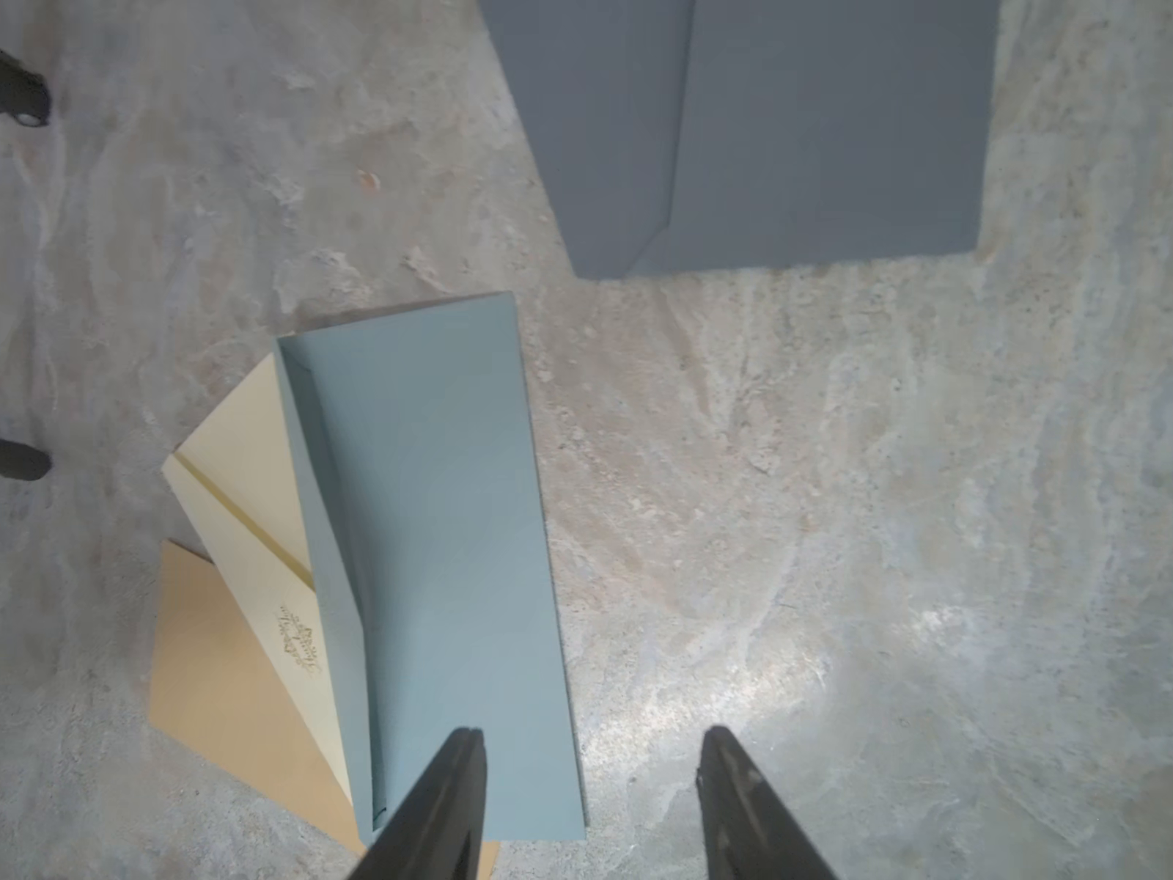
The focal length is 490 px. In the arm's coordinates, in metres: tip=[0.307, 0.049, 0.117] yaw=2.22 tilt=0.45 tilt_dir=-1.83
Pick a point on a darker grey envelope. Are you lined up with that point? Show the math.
Darker grey envelope: at (782, 130)
Spot straight below the gripper: (666, 572)
Gap right in the image ≈ 0.036 m
Gap up in the image ≈ 0.146 m
Image right, in the arm's axes = (cos(yaw), sin(yaw)) = (cos(2.22), sin(2.22)) = (-0.605, 0.797)
Image up, in the arm's axes = (-sin(yaw), cos(yaw)) = (-0.797, -0.605)
Move = gap right · image right + gap up · image up = 0.036 · (-0.605, 0.797) + 0.146 · (-0.797, -0.605) = (-0.138, -0.060) m
Target = tip + move = (0.307, 0.049) + (-0.138, -0.060) = (0.169, -0.011) m
Length of the move = √((-0.138)² + (-0.060)²) = 0.150 m
Lined up (within 0.02 m)? 0.150 ≥ 0.02, so no
